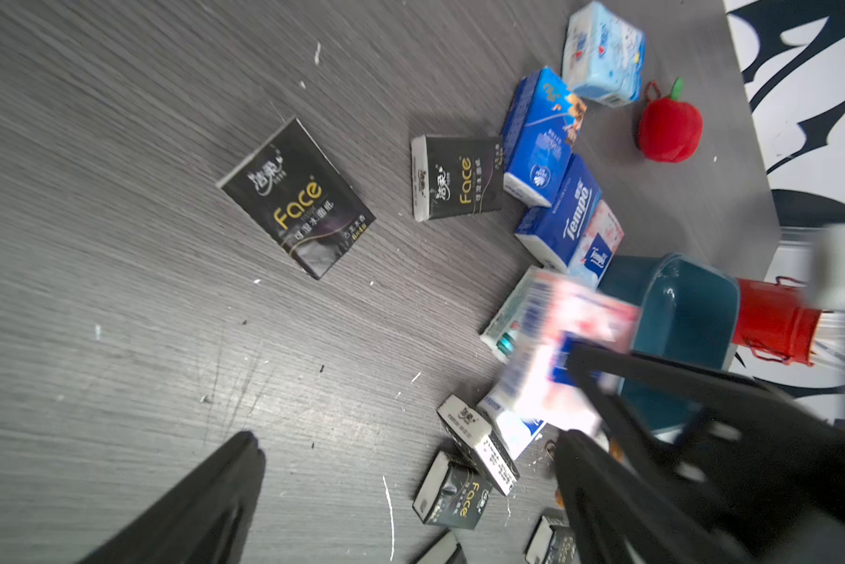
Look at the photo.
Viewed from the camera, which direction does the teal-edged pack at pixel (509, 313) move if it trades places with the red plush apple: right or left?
Right

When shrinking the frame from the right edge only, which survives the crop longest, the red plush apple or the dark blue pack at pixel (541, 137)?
The dark blue pack

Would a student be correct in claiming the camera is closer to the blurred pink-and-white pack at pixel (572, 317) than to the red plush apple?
Yes

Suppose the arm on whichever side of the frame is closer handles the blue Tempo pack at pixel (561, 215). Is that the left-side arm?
No

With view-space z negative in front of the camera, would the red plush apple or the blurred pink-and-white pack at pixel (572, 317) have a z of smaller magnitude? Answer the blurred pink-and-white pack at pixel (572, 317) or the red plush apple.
The blurred pink-and-white pack

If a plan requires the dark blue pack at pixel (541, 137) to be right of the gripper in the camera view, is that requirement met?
Yes

